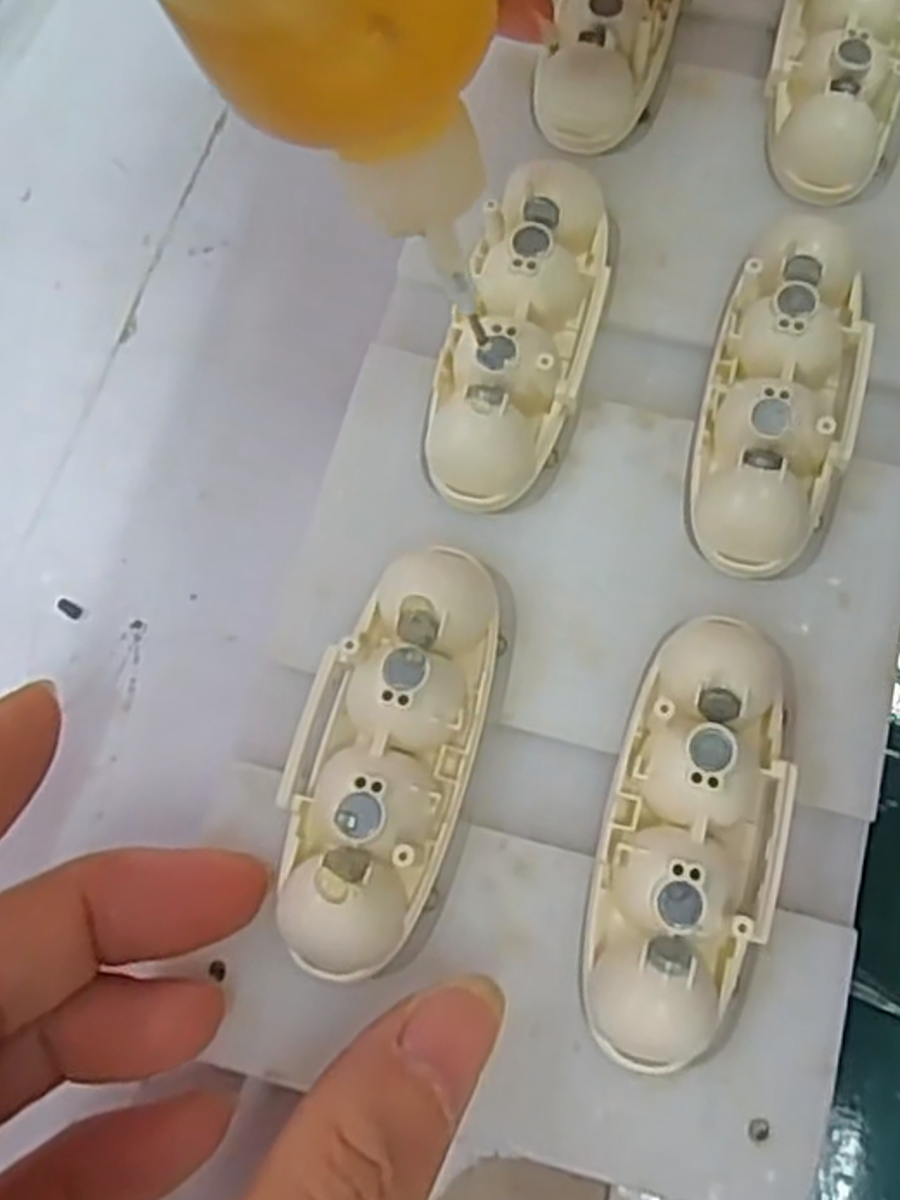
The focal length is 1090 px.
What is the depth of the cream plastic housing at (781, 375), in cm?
18.1
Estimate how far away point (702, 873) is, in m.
0.15
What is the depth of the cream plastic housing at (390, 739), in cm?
16.4
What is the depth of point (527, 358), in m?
0.18
